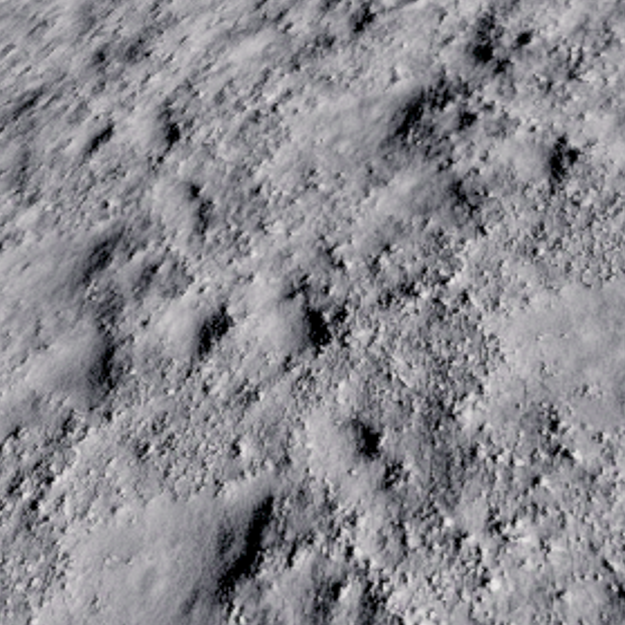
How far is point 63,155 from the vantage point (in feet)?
31.7

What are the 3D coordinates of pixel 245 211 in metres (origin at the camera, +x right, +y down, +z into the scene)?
(-0.81, -1.14, 8.27)

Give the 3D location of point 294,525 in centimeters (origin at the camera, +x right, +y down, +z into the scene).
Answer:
(-16, 168, 555)

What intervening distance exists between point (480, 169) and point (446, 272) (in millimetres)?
1584

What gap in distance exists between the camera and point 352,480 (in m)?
5.76

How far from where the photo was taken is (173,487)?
19.4ft

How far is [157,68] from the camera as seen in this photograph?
10.8 m

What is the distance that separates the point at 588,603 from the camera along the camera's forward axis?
16.2ft

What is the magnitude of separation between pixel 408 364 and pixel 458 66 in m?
4.79

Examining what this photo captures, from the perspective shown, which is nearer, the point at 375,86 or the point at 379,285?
the point at 379,285

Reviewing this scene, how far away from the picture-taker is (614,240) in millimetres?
7142

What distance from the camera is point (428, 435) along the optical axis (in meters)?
5.97

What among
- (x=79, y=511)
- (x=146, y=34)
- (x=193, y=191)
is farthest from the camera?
(x=146, y=34)

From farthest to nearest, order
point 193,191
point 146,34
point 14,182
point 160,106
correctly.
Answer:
point 146,34
point 160,106
point 14,182
point 193,191

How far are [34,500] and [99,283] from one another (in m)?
2.68

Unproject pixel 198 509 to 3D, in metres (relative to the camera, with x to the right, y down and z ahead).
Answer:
(-0.96, 1.63, 5.75)

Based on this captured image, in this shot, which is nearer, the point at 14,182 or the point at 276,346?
the point at 276,346

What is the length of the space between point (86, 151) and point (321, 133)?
10.6 feet

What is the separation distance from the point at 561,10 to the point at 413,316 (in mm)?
5527

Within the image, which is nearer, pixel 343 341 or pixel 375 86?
pixel 343 341

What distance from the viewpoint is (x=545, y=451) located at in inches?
226

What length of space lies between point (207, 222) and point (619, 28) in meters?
5.65

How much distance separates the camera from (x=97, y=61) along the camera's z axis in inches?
444
